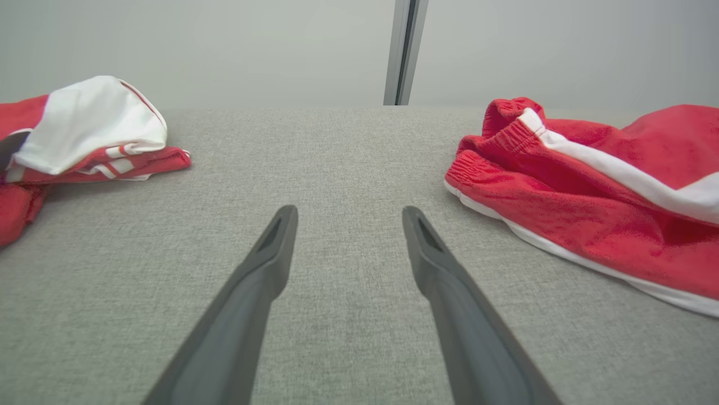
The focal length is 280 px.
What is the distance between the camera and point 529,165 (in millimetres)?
174

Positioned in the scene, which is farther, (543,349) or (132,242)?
(132,242)

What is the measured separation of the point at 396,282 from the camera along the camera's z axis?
0.158m

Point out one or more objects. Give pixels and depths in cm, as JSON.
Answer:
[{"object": "shorts", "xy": [590, 185], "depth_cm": 15.8}]

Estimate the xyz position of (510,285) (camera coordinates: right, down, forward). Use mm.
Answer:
(89, 54, 160)

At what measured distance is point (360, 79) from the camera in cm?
62.4

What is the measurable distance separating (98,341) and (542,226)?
0.255 metres

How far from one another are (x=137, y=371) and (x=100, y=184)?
0.556 feet

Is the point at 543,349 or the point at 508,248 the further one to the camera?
the point at 508,248

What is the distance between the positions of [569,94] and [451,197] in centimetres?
71.2

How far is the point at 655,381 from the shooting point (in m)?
0.127

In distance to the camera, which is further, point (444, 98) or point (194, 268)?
point (444, 98)

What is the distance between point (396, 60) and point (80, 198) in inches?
23.09

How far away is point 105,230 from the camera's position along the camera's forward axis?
18.1 centimetres

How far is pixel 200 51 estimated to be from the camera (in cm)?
55.2

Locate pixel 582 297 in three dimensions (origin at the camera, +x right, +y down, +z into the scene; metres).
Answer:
(0.131, 0.060, 0.156)

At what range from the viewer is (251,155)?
0.834ft

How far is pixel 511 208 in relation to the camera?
0.175 meters
